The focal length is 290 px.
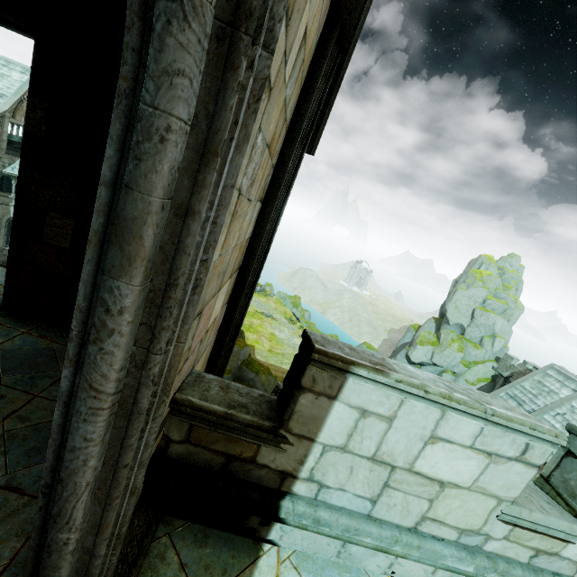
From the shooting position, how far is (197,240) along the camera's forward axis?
1.28m

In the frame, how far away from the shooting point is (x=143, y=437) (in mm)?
1572

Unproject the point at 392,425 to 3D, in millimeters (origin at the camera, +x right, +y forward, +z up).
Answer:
(836, 2316, -1097)

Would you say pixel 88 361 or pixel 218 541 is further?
pixel 218 541

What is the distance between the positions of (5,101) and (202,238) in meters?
46.5

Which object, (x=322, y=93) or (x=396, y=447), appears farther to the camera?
(x=322, y=93)

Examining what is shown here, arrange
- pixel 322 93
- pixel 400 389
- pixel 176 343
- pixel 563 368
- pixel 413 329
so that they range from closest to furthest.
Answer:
pixel 176 343
pixel 400 389
pixel 322 93
pixel 563 368
pixel 413 329

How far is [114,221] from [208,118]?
22.1 inches

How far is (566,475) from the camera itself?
293 cm

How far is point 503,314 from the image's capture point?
36219 millimetres

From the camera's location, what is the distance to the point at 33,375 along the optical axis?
3416 mm

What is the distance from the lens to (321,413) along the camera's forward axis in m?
2.29

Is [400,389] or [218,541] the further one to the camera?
[218,541]

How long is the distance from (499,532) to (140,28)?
4.25 m

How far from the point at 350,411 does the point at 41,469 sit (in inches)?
109

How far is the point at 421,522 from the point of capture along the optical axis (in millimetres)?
2598

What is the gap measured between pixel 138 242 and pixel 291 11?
1.50m

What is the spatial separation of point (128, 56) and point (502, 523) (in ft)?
13.6

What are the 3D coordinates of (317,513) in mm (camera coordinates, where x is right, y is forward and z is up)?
(248, 2441, -1904)

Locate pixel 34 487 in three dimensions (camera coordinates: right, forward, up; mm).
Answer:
(-2124, 2414, -1663)

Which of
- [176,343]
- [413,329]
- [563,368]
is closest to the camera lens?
[176,343]

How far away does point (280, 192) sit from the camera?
376 centimetres

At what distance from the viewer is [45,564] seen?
1575mm
